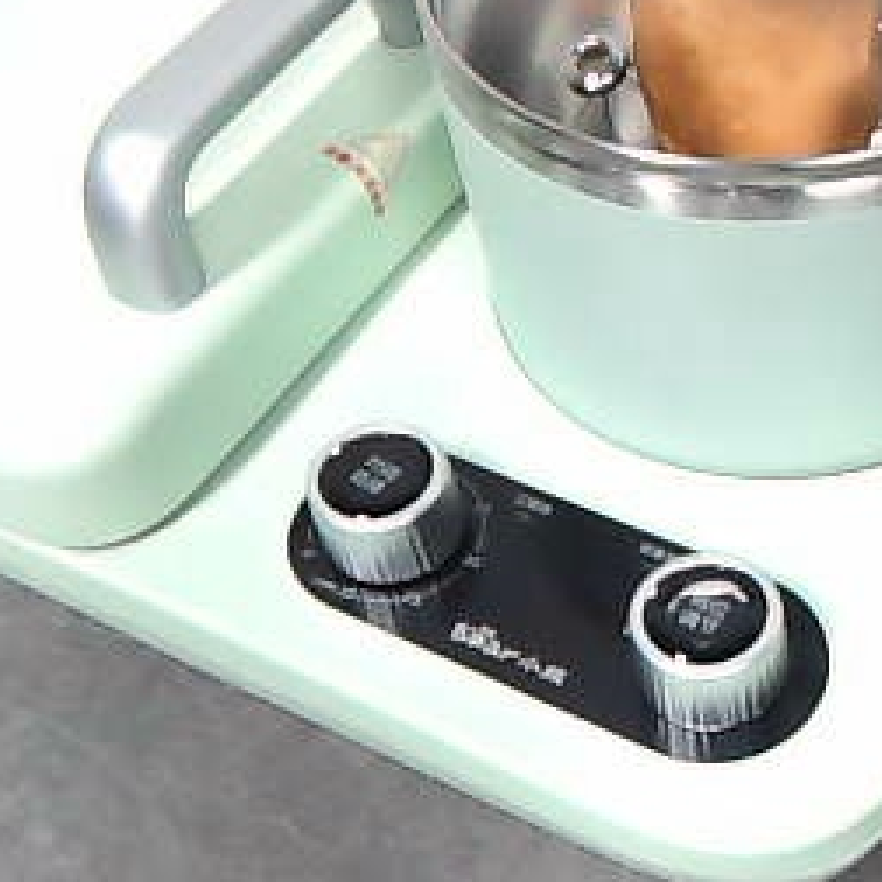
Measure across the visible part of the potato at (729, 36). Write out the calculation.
True size ≈ 5.4 cm
Edges: (635, 36), (876, 36)
Size in the image = 876 - 635 = 241 px
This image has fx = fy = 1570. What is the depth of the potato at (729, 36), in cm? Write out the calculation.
Depth = focal length × true size / size in the image = 1570 × 5.4 / 241 = 35.2 cm
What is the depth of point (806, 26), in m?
0.337
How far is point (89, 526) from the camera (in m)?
0.371
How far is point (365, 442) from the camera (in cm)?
36.2
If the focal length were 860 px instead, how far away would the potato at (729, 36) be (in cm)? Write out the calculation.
Depth = focal length × true size / size in the image = 860 × 5.4 / 241 = 19.3 cm
